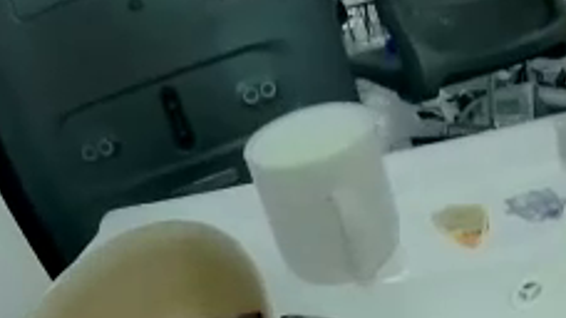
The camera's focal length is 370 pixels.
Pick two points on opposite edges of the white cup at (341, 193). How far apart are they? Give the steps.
Actual size ≈ 7.8 cm
Opposite edges: (260, 205), (391, 187)
Apparent size = sqrt((391 - 260)^2 + (205 - 187)^2) = 132 px
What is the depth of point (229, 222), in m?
0.312
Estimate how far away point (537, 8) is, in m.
0.742
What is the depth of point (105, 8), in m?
0.446
